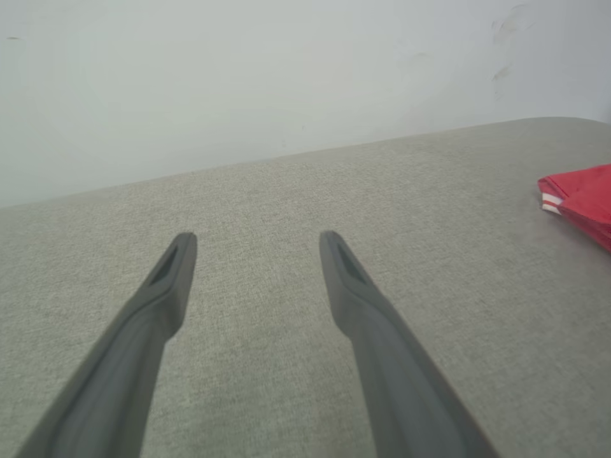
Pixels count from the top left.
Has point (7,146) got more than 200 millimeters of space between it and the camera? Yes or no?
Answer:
yes
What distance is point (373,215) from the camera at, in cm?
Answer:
26.8
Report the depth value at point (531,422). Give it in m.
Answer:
0.149
